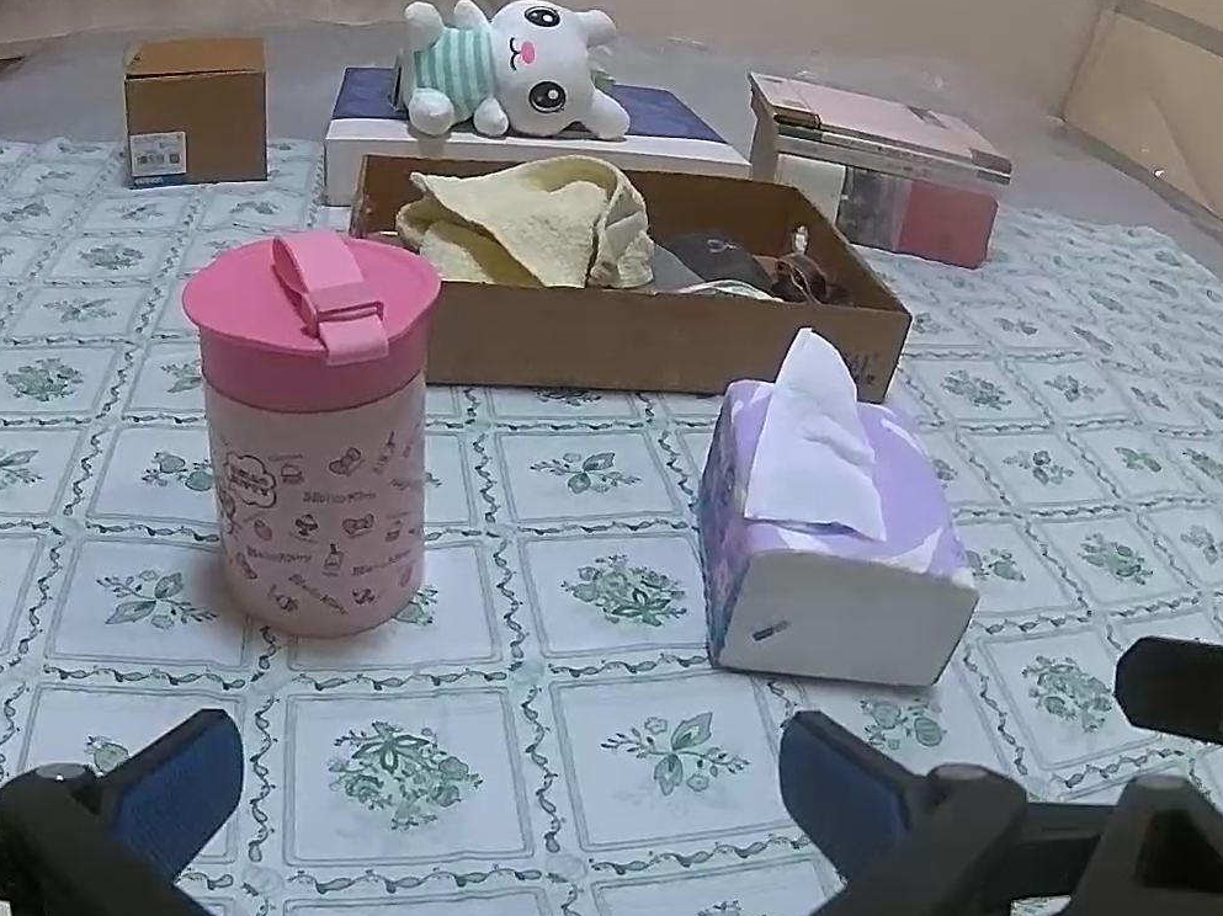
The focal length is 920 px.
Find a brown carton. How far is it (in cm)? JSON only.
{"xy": [191, 94], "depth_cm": 68.3}
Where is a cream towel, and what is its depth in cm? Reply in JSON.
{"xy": [547, 222], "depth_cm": 51.5}
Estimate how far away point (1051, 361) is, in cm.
62.9
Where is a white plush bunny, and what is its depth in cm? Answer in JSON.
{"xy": [512, 72], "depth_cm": 68.1}
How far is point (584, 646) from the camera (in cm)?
36.8
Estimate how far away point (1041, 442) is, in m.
0.54
